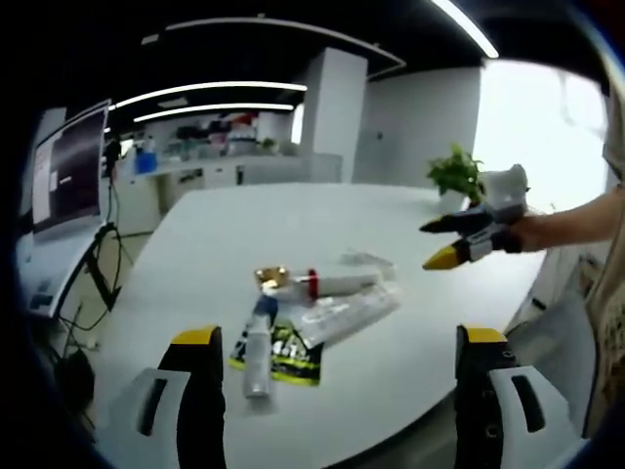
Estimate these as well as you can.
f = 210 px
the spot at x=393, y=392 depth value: 19.3 cm.
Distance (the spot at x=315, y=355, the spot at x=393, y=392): 10.9 cm.
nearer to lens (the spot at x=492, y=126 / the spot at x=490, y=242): The spot at x=490, y=242.
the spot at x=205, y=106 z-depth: 358.4 cm.
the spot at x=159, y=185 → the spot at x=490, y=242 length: 309.6 cm.
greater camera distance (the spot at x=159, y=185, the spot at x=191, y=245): The spot at x=159, y=185.
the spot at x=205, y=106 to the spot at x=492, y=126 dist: 570.2 cm.
